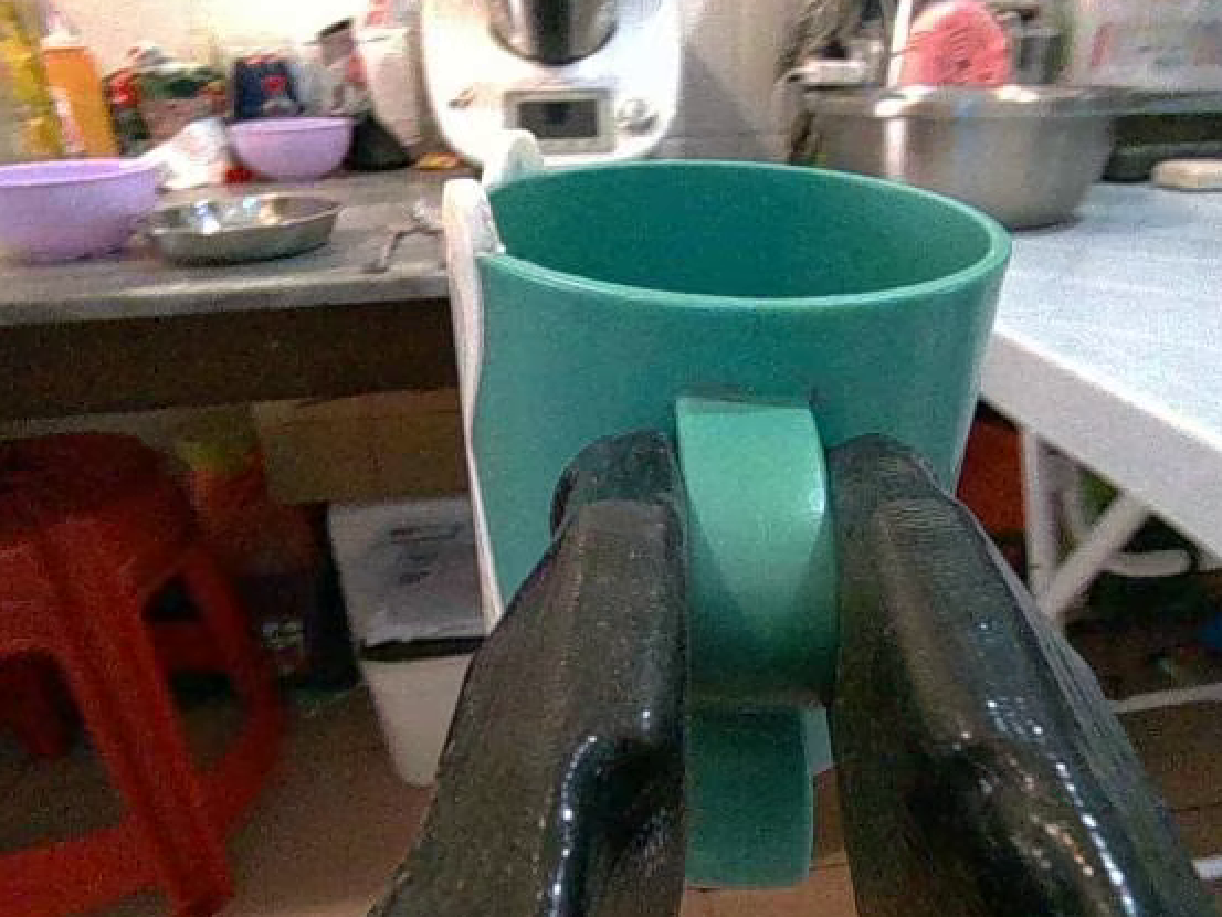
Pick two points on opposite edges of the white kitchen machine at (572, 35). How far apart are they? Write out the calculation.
Actual size ≈ 29.3 cm
Endpoints: (423, 35), (679, 35)
Size in the image = 679 - 423 = 256 px
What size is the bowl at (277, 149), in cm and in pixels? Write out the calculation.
Actual size ≈ 12.5 cm
Endpoints: (235, 149), (348, 149)
Size in the image = 348 - 235 = 113 px
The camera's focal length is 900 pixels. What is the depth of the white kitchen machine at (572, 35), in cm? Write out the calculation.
Distance = focal length × actual size / size in the image = 900 × 29.3 / 256 = 103.0 cm
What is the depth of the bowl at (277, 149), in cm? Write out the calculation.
Distance = focal length × actual size / size in the image = 900 × 12.5 / 113 = 99.6 cm
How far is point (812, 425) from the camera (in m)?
0.09
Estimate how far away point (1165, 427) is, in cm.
34.3
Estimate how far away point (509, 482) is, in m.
0.12
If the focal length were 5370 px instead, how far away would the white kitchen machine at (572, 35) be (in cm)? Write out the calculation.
Distance = focal length × actual size / size in the image = 5370 × 29.3 / 256 = 614.6 cm
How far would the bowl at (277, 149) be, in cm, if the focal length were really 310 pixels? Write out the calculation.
Distance = focal length × actual size / size in the image = 310 × 12.5 / 113 = 34.3 cm
